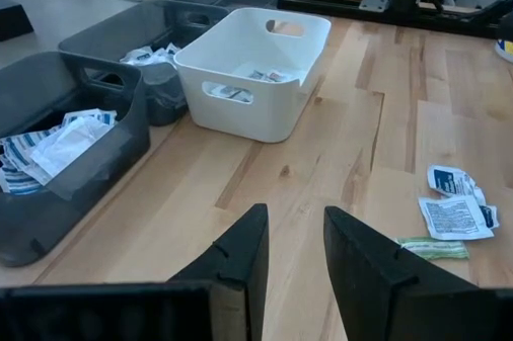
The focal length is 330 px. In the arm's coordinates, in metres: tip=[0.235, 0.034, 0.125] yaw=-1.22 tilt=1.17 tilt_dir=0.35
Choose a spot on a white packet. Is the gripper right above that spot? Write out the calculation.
White packet: at (454, 219)
Going straight down, the gripper lands: below the image
Gap right in the image ≈ 0.155 m
Gap up in the image ≈ 0.112 m
Image right, in the arm's axes = (cos(yaw), sin(yaw)) = (cos(-1.22), sin(-1.22)) = (0.344, -0.939)
Image up, in the arm's axes = (-sin(yaw), cos(yaw)) = (0.939, 0.344)
Move = gap right × image right + gap up × image up = 0.155 × (0.344, -0.939) + 0.112 × (0.939, 0.344) = (0.158, -0.107) m
Target = tip + move = (0.235, 0.034) + (0.158, -0.107) = (0.393, -0.073) m
Distance to move = √(0.158² + (-0.107)²) = 0.191 m
Lined up (within 0.02 m)? 0.191 ≥ 0.02, so no
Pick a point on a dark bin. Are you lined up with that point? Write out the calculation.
Dark bin: at (15, 102)
Going straight down, the gripper lands: below the image
Gap right in the image ≈ -0.270 m
Gap up in the image ≈ 0.216 m
Image right, in the arm's axes = (cos(yaw), sin(yaw)) = (cos(-1.22), sin(-1.22)) = (0.344, -0.939)
Image up, in the arm's axes = (-sin(yaw), cos(yaw)) = (0.939, 0.344)
Move = gap right × image right + gap up × image up = -0.270 × (0.344, -0.939) + 0.216 × (0.939, 0.344) = (0.110, 0.328) m
Target = tip + move = (0.235, 0.034) + (0.110, 0.328) = (0.345, 0.362) m
Distance to move = √(0.110² + 0.328²) = 0.346 m
Lined up (within 0.02 m)? 0.346 ≥ 0.02, so no
